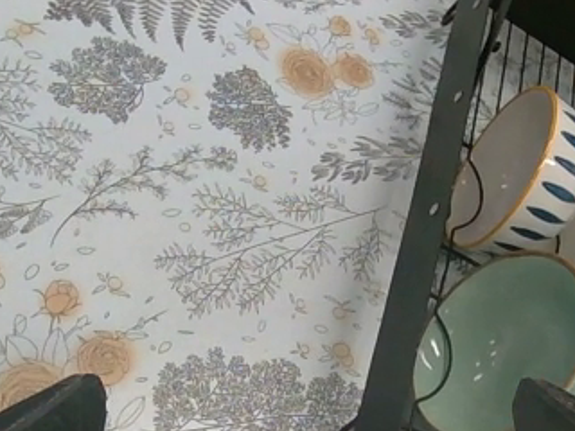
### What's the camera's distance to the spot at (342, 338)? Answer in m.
0.43 metres

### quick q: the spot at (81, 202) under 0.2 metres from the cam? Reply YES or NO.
NO

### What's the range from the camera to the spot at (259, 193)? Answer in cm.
45 centimetres

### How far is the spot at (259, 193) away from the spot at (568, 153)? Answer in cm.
18 centimetres

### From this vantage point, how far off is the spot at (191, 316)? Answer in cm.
39 centimetres

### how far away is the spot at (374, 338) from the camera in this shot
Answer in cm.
44 centimetres

